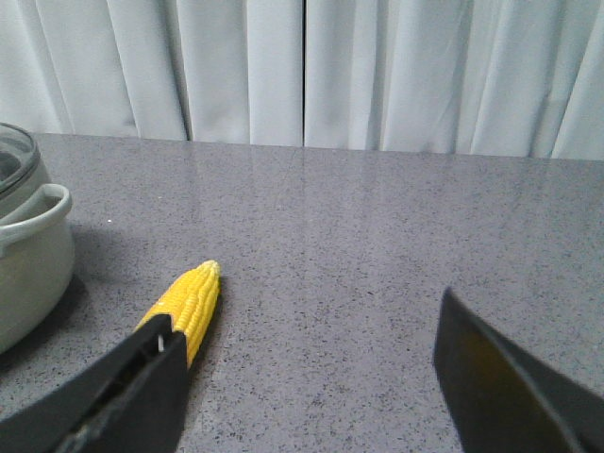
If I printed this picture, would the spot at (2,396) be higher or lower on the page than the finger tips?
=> lower
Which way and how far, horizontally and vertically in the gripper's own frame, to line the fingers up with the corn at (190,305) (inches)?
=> 3.7 inches to the left, then 5.1 inches down
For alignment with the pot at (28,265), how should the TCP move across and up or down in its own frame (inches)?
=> 8.5 inches to the left, then 3.7 inches down
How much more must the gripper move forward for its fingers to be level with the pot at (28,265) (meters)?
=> about 0.228 meters
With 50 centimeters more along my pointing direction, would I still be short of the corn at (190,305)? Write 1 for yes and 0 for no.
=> 0
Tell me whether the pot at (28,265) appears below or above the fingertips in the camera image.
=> above
